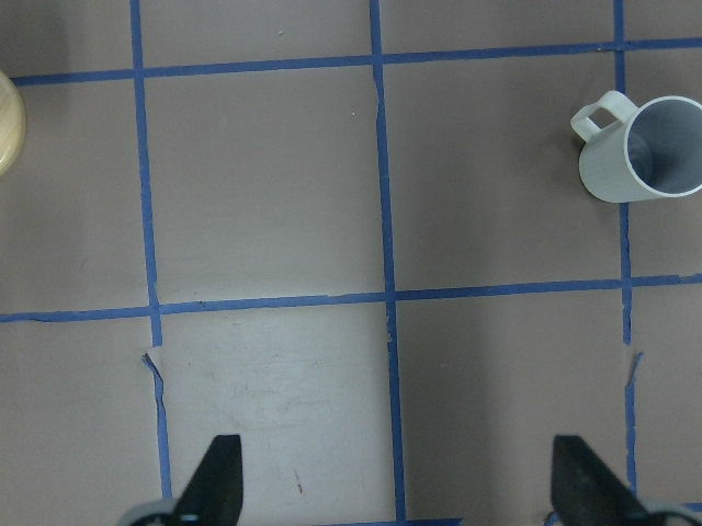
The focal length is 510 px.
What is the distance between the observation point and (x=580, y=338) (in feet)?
1.702

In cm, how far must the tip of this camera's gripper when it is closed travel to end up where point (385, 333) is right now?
36.0

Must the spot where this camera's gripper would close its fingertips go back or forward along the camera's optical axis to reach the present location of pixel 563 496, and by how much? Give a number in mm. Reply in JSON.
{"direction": "back", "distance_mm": 23}

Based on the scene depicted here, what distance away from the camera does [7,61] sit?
0.511 m

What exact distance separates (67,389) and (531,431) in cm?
47.9

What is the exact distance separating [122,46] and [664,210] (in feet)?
1.875

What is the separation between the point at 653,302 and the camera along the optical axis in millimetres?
517

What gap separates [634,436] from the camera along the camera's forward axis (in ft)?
1.713

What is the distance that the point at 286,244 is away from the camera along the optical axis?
0.517 metres

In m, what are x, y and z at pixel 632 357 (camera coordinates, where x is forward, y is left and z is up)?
(0.519, -0.285, -0.095)

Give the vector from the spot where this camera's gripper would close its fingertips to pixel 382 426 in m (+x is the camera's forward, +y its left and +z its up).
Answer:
(0.363, -0.017, -0.109)

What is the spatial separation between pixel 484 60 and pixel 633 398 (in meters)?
0.376

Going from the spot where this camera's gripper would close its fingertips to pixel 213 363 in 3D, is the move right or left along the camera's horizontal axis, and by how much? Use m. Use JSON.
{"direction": "left", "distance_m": 0.156}

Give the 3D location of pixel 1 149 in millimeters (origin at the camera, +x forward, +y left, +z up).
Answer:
(496, 345, 113)

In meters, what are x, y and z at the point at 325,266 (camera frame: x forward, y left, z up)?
(0.518, 0.029, -0.002)

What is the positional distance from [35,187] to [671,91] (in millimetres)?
651

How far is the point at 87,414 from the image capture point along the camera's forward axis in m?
0.524

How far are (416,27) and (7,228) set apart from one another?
462 millimetres

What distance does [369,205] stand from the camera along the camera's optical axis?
1.689 feet

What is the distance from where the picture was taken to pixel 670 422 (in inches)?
20.53

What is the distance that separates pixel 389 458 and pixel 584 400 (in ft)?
0.682

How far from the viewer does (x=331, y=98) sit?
20.12 inches
